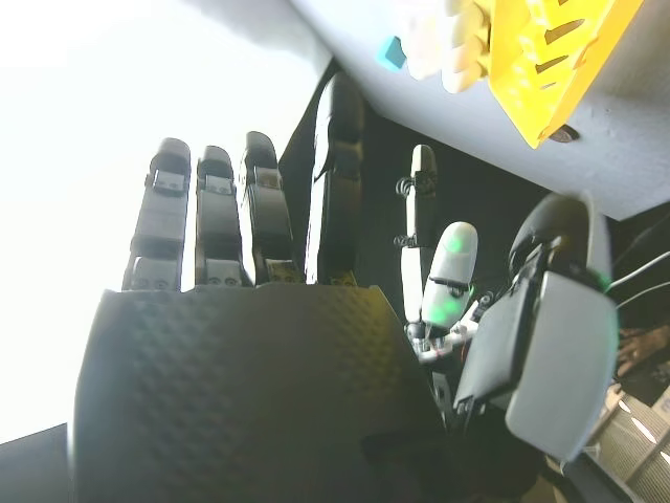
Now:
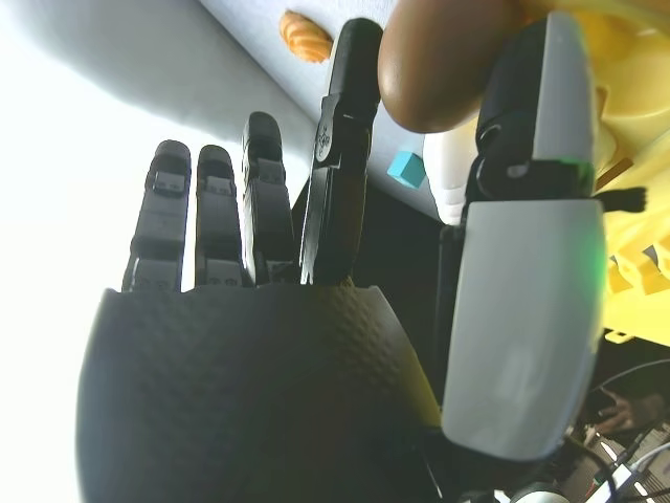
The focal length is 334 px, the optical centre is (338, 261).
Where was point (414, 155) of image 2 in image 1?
[395, 38]
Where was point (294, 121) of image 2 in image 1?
[299, 30]
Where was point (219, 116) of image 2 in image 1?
[239, 18]
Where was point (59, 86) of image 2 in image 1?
out of view
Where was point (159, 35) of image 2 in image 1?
out of view
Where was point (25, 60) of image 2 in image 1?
out of view
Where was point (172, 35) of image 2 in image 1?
out of view
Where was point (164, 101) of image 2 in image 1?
out of view
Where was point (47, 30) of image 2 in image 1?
out of view
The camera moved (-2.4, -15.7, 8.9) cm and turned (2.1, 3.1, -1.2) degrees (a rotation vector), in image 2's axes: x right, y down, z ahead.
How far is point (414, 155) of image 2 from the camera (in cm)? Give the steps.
Same point in image 1: (395, 38)
Lens distortion: small
With the camera's turn undone = (395, 38) rotated by (-2.1, -3.1, 1.2) degrees = (380, 58)
Disparity in y = 58 − 155 = -97 px
Pixels from centre = 58 − 261 = -203 px
Depth = (focal length × move down − pixels from centre × move ahead) ÷ disparity = (334 × (-15.7) − (-203) × 8.9) ÷ (-97) = (-5243.8 − (-1806.7)) ÷ (-97) = -3437.1 ÷ (-97) = 35.4 cm
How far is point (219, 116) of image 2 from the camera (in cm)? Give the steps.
Same point in image 1: (239, 18)
Lens distortion: too large to triangulate
Estimated depth ≈ 34.2 cm
